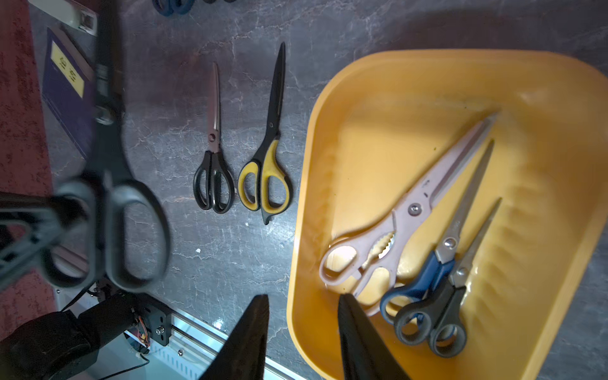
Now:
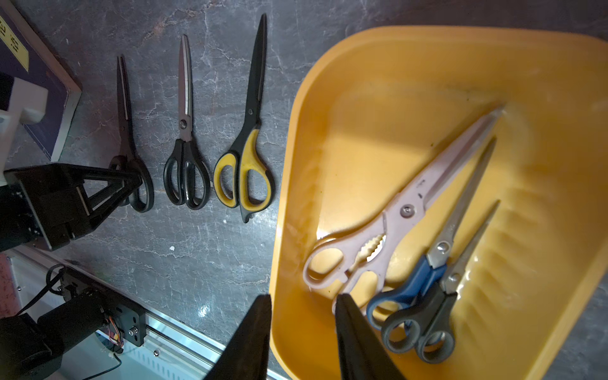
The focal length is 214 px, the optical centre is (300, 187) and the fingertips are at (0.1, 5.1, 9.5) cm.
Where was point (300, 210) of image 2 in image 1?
[315, 211]
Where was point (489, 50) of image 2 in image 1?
[480, 67]
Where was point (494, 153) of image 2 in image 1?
[493, 154]
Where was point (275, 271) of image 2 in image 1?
[294, 270]
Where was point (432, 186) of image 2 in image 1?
[436, 186]
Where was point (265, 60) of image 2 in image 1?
[284, 80]
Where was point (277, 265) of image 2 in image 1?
[296, 265]
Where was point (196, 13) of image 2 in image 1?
[225, 44]
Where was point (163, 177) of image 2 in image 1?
[193, 185]
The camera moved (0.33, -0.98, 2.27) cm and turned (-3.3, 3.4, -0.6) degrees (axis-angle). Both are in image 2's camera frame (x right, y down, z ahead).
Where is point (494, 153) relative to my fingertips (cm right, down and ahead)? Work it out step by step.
Same point in image 1: (493, 154)
Lens distortion: small
Without the rotation = (493, 154) rotated by (3.3, -3.4, 0.6) degrees = (473, 145)
Disparity in x = 473 - 494 = -21 px
Pixels from centre = 473 - 300 = 173 px
Depth = (focal length * move right - pixels from centre * move ahead) / disparity = (214 * 0.33 - 173 * 2.27) / (-21) = (70.62 - 392.71) / (-21) = -322.09 / (-21) = 15.3 cm
Right of the camera ≈ 14.0 cm
Down from the camera ≈ -2.3 cm
From the fingertips = (right, down, depth) - fingertips = (14.0, -2.3, 15.3) - (0.1, 5.1, 9.5) = (13.9, -7.4, 5.8) cm
Between the fingers? no
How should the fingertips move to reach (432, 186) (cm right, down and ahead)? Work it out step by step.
Same point in image 1: (436, 186)
Lens distortion: small, but non-square pixels can throw off triangulation
Depth ≈ 16.7 cm
Right of the camera = (x - centre x) * depth / focal length = (432 - 300) * 16.7 / 214 = 10.3 cm
Down from the camera = (y - centre y) * depth / focal length = (186 - 187) * 16.7 / 214 = -0.1 cm
From the fingertips = (right, down, depth) - fingertips = (10.3, -0.1, 16.7) - (0.1, 5.1, 9.5) = (10.2, -5.2, 7.2) cm
Between the fingers? no
